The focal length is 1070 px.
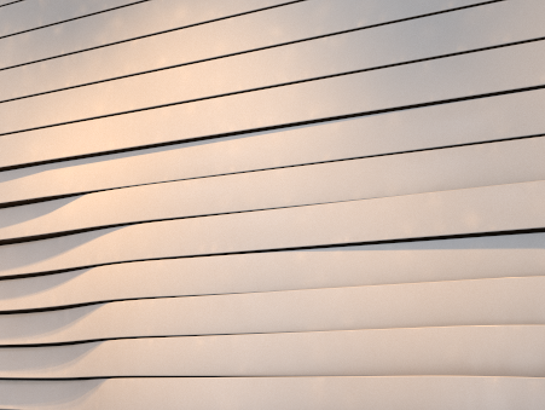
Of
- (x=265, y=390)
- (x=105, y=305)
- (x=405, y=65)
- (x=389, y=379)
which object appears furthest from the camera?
(x=105, y=305)

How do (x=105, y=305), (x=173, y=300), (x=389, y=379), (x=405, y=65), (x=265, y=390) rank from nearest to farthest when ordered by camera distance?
1. (x=389, y=379)
2. (x=265, y=390)
3. (x=405, y=65)
4. (x=173, y=300)
5. (x=105, y=305)

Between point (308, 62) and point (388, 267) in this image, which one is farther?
point (308, 62)

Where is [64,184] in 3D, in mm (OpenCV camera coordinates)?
(-1039, -102, 5289)

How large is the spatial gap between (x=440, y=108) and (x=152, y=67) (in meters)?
1.50

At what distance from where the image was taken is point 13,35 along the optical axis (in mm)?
5642

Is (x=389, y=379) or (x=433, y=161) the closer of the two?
(x=389, y=379)

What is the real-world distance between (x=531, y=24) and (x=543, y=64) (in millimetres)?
164

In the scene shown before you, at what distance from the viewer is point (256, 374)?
4.21 m

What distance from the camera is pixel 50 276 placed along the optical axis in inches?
216

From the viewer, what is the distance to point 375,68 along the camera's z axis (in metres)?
4.42

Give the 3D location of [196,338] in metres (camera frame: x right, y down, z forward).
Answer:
(-0.32, 0.57, 4.50)

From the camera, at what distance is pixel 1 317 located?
19.3ft

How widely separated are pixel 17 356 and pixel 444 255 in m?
2.84

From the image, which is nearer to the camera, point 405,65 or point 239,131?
point 405,65

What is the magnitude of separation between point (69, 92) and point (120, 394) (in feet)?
5.12

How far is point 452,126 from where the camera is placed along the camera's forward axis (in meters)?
4.17

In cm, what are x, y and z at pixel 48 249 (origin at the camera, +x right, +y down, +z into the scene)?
(-116, 23, 544)

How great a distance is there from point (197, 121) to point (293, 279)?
0.92 metres

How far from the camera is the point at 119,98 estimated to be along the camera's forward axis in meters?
5.14

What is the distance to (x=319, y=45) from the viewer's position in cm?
456

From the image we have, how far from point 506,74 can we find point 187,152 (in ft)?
4.95

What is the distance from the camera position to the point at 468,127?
4.14 meters
